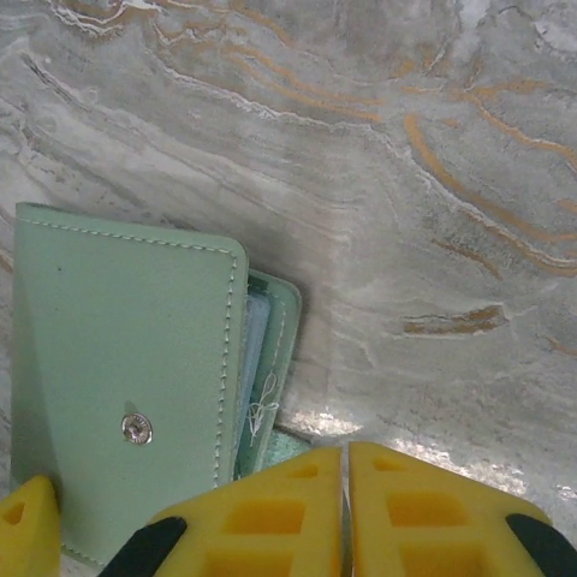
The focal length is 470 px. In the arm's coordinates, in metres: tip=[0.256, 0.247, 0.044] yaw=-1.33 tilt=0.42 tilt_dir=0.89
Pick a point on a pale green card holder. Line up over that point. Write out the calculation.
Pale green card holder: at (124, 398)
Going straight down, the gripper lands at: (375, 412)
Offset right in the picture ≈ -0.058 m
Offset up in the picture ≈ 0.007 m
Picture right, in the arm's axes = (cos(yaw), sin(yaw)) = (cos(-1.33), sin(-1.33)) = (0.238, -0.971)
Picture up, in the arm's axes = (-sin(yaw), cos(yaw)) = (0.971, 0.238)
Move = offset right * picture right + offset up * picture up = -0.058 * (0.238, -0.971) + 0.007 * (0.971, 0.238) = (-0.007, 0.058) m
Goal = tip + move = (0.256, 0.247) + (-0.007, 0.058) = (0.249, 0.305) m
Distance to move = sqrt((-0.007)^2 + 0.058^2) = 0.058 m
Lined up before the move (within 0.02 m)? 0.058 >= 0.02, so no
